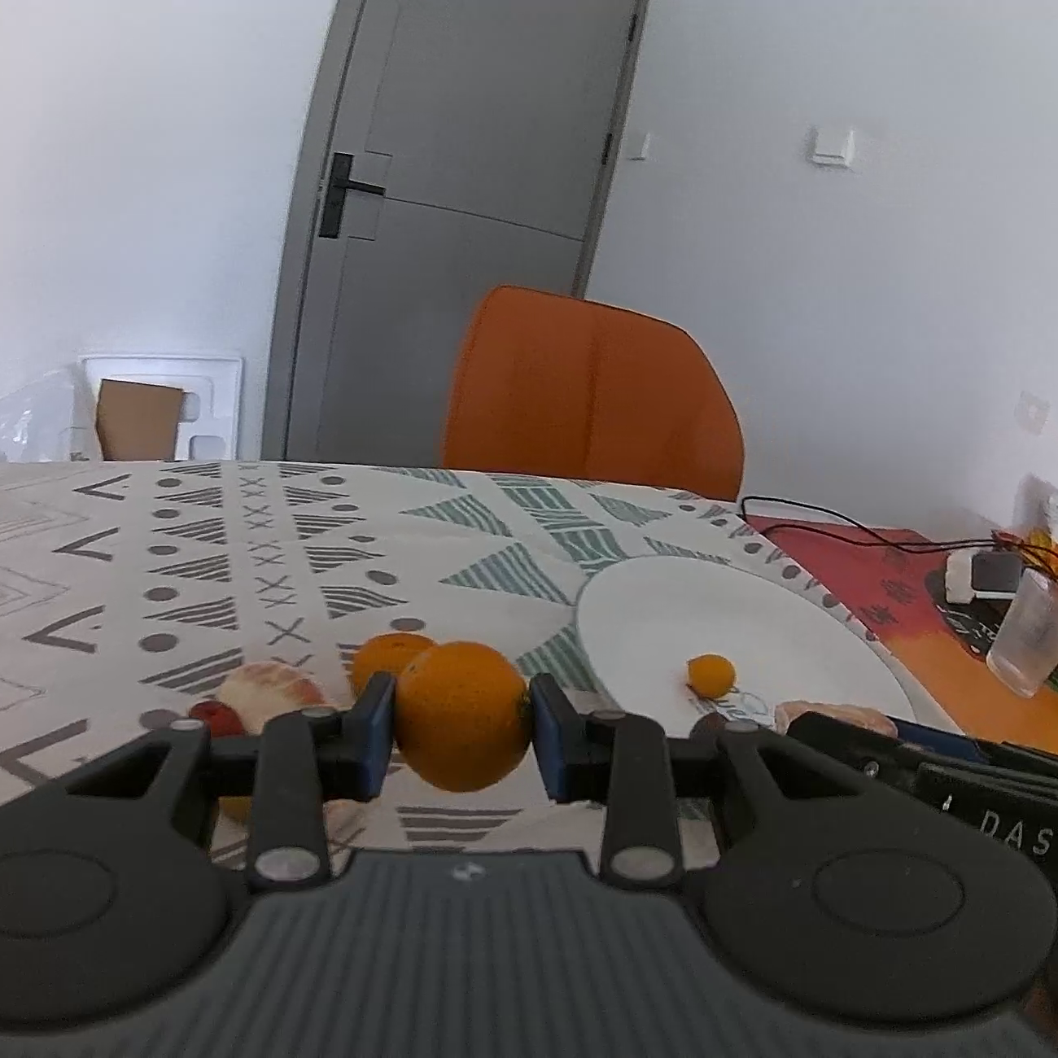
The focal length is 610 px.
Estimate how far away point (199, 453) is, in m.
1.547
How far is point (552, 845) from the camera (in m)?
0.208
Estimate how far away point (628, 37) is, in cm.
130.3
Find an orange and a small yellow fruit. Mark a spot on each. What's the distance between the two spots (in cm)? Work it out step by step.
Orange: at (461, 696), depth ≈ 12.8 cm
Small yellow fruit: at (709, 677), depth ≈ 29.3 cm
Difference across the image ≈ 13.3 cm
Depth difference = 29.3 - 12.8 = 16.5 cm
Straight-line distance = √(difference across the image² + depth difference²) = √(13.3² + 16.5²) = 21.2 cm
